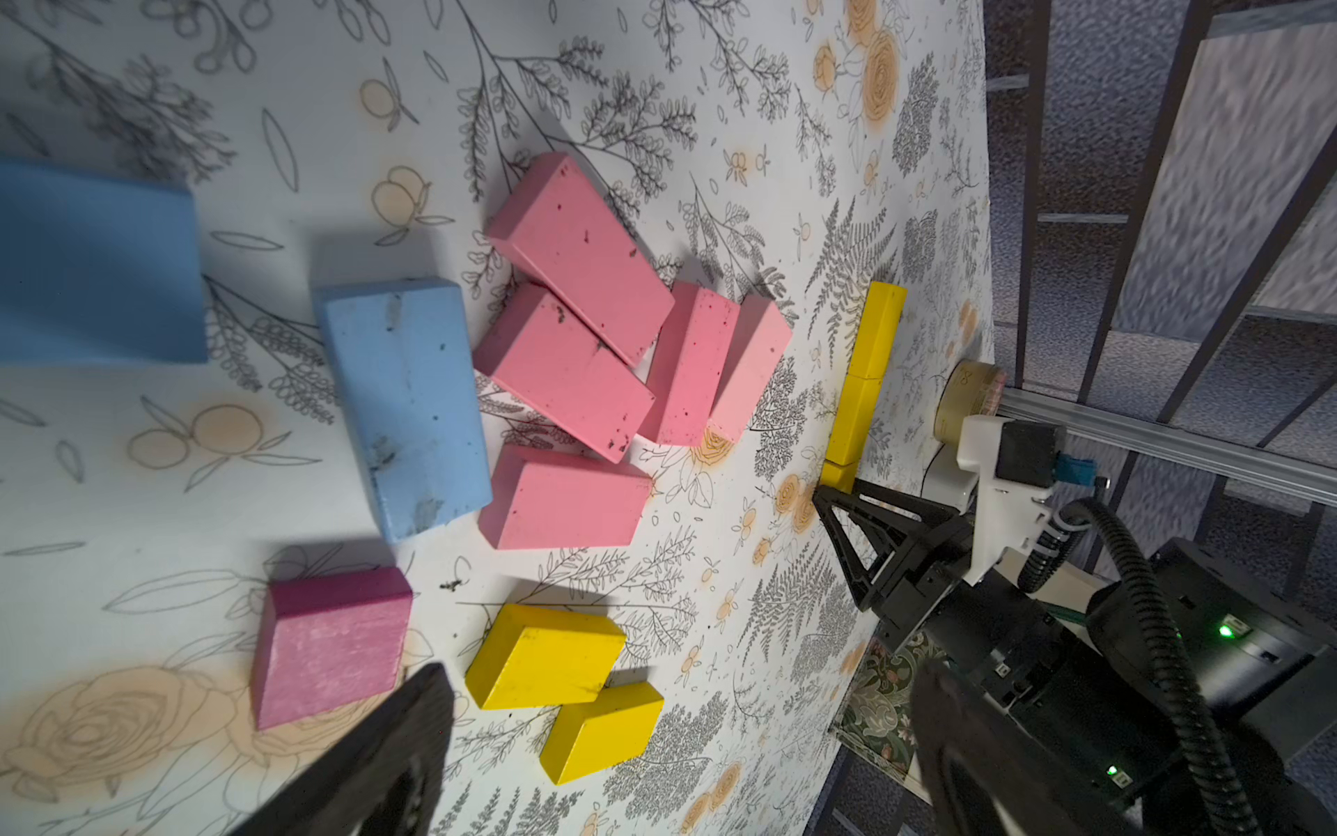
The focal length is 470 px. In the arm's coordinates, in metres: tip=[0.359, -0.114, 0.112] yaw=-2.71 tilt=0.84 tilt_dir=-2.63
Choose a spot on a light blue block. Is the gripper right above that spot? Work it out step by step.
Light blue block: at (404, 405)
Where the gripper would land: (467, 503)
Gap right in the image ≈ -0.016 m
Gap up in the image ≈ 0.042 m
Image right, in the arm's axes = (cos(yaw), sin(yaw)) = (cos(-2.71), sin(-2.71)) = (-0.908, -0.418)
Image up, in the arm's axes = (-sin(yaw), cos(yaw)) = (0.418, -0.908)
Move = gap right · image right + gap up · image up = -0.016 · (-0.908, -0.418) + 0.042 · (0.418, -0.908) = (0.032, -0.031) m
New position = tip + move = (0.359, -0.114) + (0.032, -0.031) = (0.391, -0.145) m
Length of the move = √(0.032² + (-0.031)²) = 0.045 m
Lined up (within 0.02 m)? 0.045 ≥ 0.02, so no
